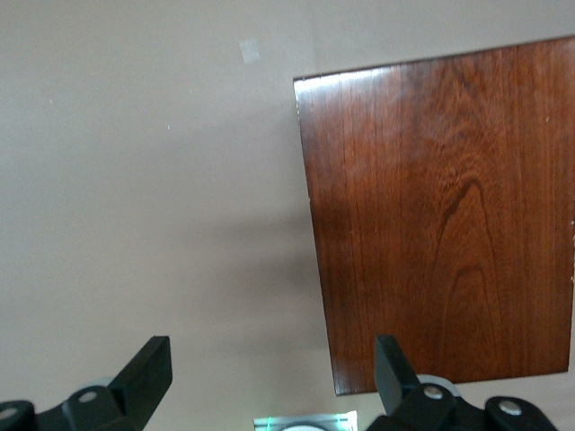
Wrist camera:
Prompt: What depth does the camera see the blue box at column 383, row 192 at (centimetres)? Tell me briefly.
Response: I don't see a blue box.

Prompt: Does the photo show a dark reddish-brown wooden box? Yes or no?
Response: Yes.

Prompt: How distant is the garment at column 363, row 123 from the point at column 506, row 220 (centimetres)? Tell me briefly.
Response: I can't spot any garment.

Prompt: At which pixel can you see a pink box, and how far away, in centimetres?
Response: I can't see the pink box here.

